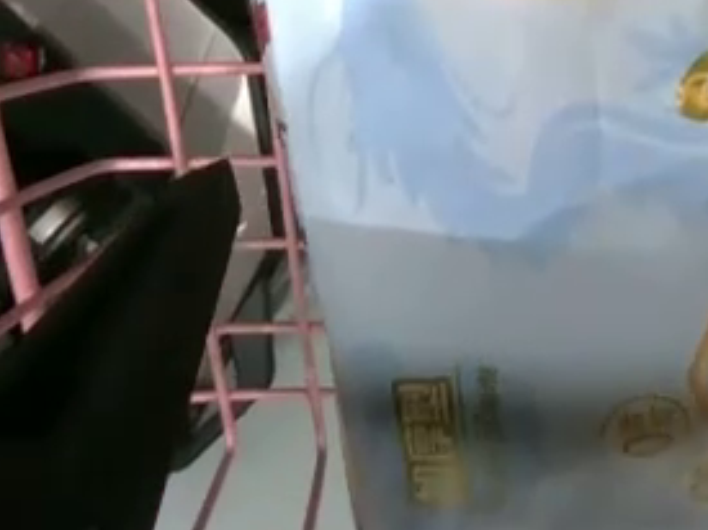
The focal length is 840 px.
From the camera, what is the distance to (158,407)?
0.103m

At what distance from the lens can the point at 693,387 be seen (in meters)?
0.093

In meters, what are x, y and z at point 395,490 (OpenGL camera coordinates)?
(0.005, -0.027, -0.106)

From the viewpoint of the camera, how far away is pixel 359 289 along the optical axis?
0.324 feet

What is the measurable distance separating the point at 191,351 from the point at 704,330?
0.063 meters

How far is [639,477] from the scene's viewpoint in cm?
9.9

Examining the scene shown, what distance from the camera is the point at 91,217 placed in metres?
0.753

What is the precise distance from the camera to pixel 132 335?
0.320ft

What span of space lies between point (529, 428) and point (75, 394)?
4.8cm

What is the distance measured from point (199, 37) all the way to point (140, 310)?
511 mm

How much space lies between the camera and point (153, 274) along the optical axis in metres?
0.105

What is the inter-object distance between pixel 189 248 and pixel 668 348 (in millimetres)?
61

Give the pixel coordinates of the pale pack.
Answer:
(547, 196)

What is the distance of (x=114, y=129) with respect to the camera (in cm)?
62.5

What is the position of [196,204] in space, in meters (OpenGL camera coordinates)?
(-0.021, 0.008, -0.119)
